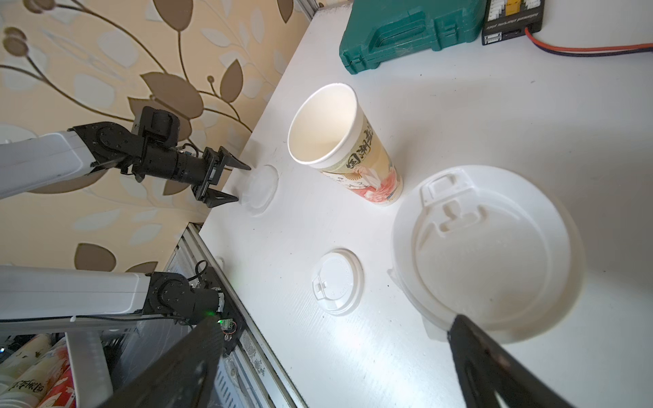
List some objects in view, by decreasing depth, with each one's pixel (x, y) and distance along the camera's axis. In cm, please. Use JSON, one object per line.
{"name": "white plastic lid", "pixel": [260, 189], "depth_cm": 54.9}
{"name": "green plastic case", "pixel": [377, 32], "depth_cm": 42.2}
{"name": "white plastic lid", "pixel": [337, 281], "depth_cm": 34.2}
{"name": "black electronic device", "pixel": [504, 20], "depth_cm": 32.2}
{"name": "paper cup", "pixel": [313, 128], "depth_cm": 25.4}
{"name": "white plastic lid", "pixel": [484, 244], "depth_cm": 11.6}

